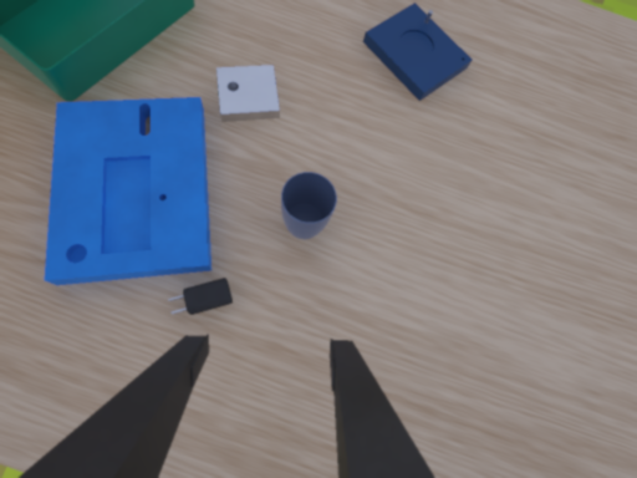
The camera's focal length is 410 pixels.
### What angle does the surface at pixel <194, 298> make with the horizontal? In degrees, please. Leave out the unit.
0

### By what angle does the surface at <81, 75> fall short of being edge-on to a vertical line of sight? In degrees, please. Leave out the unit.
0

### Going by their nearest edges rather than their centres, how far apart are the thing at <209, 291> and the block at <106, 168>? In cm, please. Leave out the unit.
1.4

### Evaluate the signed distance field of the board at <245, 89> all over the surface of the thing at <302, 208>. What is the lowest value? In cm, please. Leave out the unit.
10.8

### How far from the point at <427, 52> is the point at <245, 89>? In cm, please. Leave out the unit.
23.2

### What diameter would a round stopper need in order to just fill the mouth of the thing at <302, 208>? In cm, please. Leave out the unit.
5.0

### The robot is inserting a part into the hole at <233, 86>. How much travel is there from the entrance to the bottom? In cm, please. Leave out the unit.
1.1

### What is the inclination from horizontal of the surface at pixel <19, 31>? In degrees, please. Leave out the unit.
0

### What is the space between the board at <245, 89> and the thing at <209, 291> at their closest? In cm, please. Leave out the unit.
18.4

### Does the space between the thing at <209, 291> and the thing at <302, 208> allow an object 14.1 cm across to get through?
no

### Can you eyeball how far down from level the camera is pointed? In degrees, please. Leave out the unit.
72

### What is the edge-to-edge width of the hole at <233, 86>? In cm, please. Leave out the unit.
1.3

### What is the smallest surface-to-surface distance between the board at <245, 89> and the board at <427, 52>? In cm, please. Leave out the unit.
12.6

